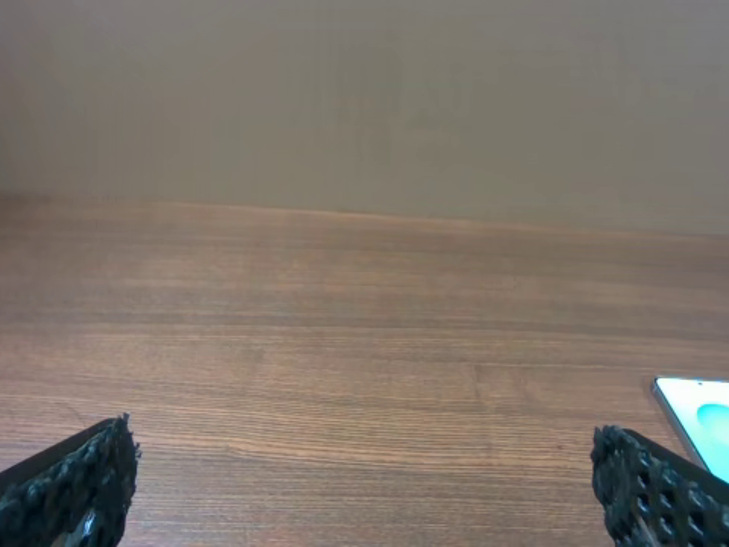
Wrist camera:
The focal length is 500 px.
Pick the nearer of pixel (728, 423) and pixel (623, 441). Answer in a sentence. Of pixel (728, 423) and pixel (623, 441), nearest the camera position is pixel (623, 441).
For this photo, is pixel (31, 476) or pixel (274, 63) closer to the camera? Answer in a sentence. Between pixel (31, 476) and pixel (274, 63), the one that comes first in depth is pixel (31, 476).
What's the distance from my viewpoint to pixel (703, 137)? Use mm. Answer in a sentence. The camera sees pixel (703, 137) at a depth of 566 millimetres.
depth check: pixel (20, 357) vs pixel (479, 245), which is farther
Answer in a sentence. Depth comparison of pixel (20, 357) and pixel (479, 245): the farther is pixel (479, 245).
